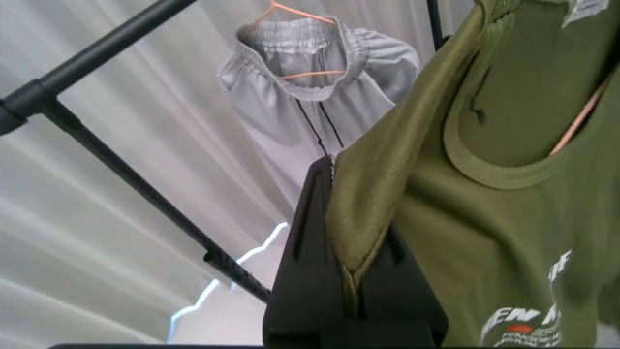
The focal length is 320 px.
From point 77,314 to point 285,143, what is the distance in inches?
44.82

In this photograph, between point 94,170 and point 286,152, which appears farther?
point 94,170

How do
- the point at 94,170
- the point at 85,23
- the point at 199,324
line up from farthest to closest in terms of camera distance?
the point at 199,324 → the point at 94,170 → the point at 85,23

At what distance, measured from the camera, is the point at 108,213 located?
113.0 cm

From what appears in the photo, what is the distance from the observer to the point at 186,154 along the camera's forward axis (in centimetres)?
121.0

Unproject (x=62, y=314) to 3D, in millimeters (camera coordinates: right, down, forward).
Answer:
(-915, 519, 1159)

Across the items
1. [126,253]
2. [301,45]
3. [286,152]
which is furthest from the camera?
[126,253]

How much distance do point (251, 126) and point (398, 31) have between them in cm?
109.6

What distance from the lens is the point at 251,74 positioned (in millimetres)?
581

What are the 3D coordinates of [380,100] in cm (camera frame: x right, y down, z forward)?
(13.0, -13.5, 56.3)

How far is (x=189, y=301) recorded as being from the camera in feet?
4.925

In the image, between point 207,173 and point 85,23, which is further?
point 207,173

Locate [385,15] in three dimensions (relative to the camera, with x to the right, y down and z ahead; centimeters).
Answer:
(34.3, -71.2, 138.3)

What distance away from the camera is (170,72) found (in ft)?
3.437

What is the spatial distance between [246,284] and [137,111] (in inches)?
28.69

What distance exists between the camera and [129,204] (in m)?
1.158

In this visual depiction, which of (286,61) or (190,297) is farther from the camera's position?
(190,297)

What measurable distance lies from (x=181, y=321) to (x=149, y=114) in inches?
39.88

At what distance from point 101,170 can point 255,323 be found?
850mm

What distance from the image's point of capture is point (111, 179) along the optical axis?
42.84 inches

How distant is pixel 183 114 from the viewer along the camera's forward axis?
1139 mm

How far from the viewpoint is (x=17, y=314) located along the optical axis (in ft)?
3.512

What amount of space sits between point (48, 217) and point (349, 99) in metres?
1.074
